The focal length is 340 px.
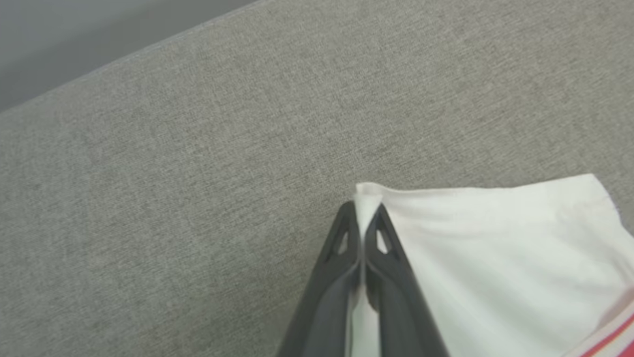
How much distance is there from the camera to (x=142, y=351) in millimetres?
131

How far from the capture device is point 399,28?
16.4 centimetres

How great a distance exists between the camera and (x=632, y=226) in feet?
0.436

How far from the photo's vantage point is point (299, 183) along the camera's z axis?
0.148 meters

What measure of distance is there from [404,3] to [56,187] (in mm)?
181

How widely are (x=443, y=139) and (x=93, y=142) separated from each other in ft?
0.511

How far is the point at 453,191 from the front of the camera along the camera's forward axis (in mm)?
140

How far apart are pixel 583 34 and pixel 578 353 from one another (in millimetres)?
151

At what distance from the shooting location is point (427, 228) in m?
0.138

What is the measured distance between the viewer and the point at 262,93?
16.0cm

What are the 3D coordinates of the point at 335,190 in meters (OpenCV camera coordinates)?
(0.009, 0.005, 0.146)

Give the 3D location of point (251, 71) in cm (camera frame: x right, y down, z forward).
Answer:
(-3.0, -5.0, 16.1)

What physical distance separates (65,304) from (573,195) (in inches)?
8.60

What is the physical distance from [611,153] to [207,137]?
186mm

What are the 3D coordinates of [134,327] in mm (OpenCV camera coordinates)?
(-71, 59, 134)

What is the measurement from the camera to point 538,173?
0.138 m

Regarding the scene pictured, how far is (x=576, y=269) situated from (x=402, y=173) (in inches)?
3.40

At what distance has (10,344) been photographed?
0.429ft
